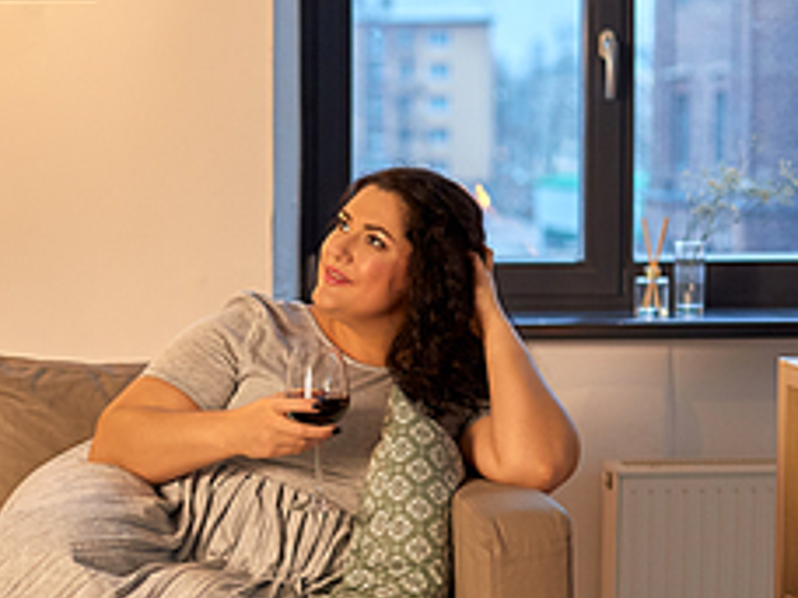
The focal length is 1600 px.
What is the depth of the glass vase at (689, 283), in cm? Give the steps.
Edge pixels: (689, 240), (689, 318)
Physical span: about 17.4 cm
Span in the image = 318 - 240 = 78 px
Distance from the camera = focal length * physical span / span in the image = 1600 * 17.4 / 78 = 356.9 cm
